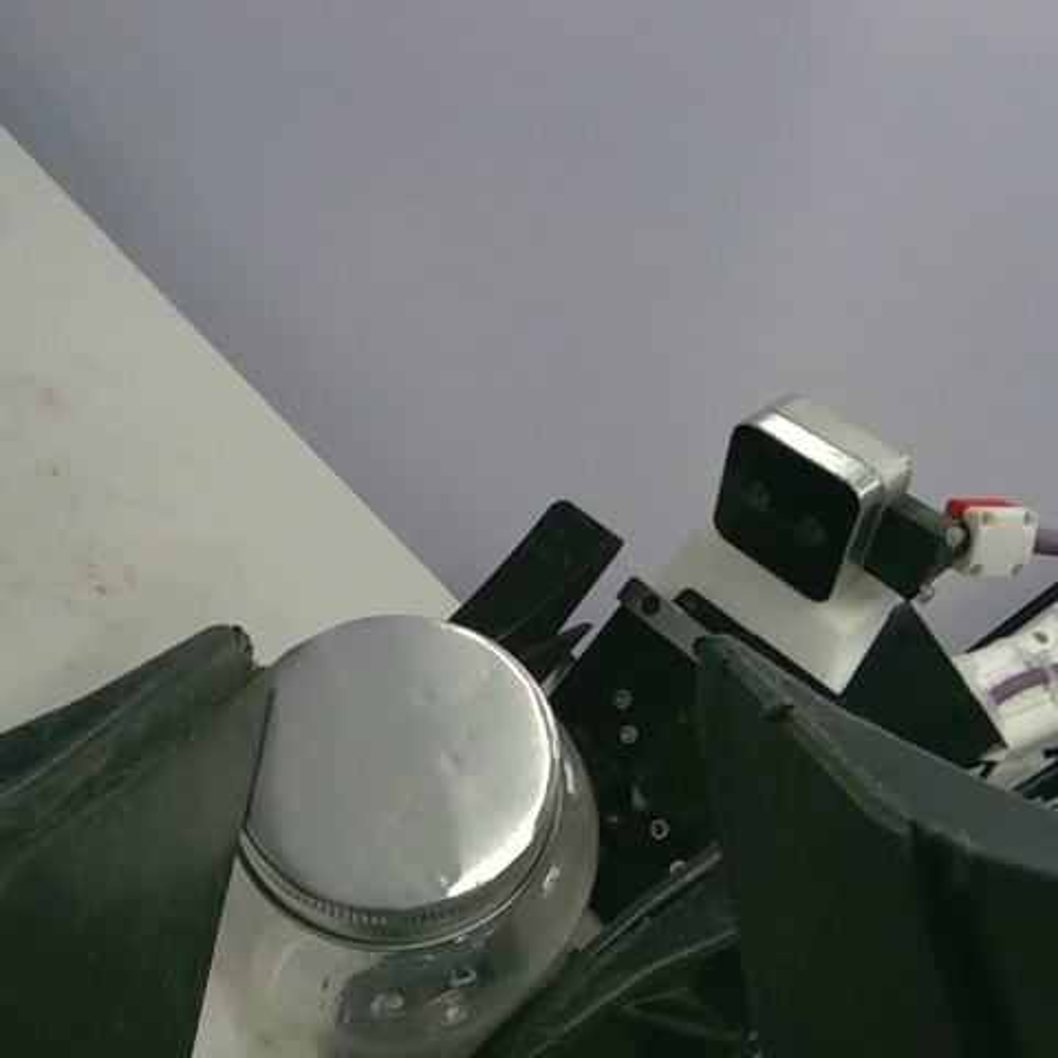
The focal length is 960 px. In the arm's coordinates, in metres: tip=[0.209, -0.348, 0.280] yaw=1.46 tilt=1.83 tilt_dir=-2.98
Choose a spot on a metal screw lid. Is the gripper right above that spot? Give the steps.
Metal screw lid: pixel (406, 752)
Where the gripper would land: (433, 681)
Error right in the image ≈ 0.001 m
Error up in the image ≈ -0.011 m
Image right, in the arm's axes = (cos(yaw), sin(yaw)) = (cos(1.46), sin(1.46)) = (0.111, 0.994)
Image up, in the arm's axes = (-sin(yaw), cos(yaw)) = (-0.994, 0.111)
Move = error right × image right + error up × image up = 0.001 × (0.111, 0.994) + (-0.011) × (-0.994, 0.111) = (0.011, 0.000) m
New position = tip + move = (0.209, -0.348) + (0.011, 0.000) = (0.220, -0.348) m
Length of the move = √(0.011² + 0.000²) = 0.011 m
Lined up (within 0.02 m)? 0.011 < 0.02, so yes
